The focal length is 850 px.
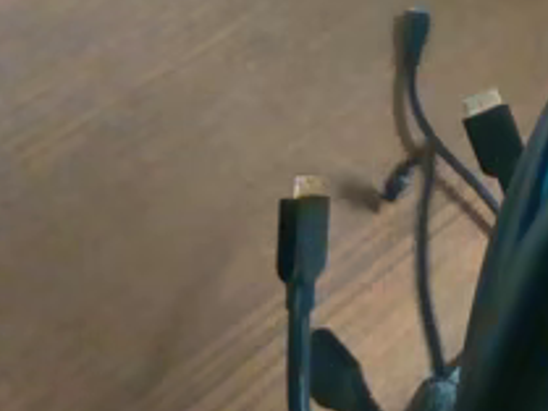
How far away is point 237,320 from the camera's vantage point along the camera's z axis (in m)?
0.451

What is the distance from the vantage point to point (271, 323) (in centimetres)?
45.0

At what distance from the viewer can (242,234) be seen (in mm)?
472

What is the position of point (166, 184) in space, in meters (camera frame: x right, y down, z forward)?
(-0.054, -0.012, 0.486)

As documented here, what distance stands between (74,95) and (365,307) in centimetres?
20.2

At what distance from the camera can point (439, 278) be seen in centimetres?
45.9

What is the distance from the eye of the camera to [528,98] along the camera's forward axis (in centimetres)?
51.4

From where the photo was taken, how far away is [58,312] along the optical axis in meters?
0.454

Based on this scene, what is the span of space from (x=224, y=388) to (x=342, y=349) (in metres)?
0.058

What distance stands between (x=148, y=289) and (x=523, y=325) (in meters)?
0.409

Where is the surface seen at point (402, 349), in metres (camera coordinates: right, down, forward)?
(0.066, 0.074, 0.442)

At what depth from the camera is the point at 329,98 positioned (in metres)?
0.512

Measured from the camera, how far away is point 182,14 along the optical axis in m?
0.539

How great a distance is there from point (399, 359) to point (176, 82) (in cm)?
20.5

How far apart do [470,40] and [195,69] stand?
0.171 meters

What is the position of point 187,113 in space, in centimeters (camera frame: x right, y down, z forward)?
(-4.6, -5.2, 50.6)

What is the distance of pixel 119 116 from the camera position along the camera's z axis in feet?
1.658

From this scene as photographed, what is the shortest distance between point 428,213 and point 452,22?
142 millimetres
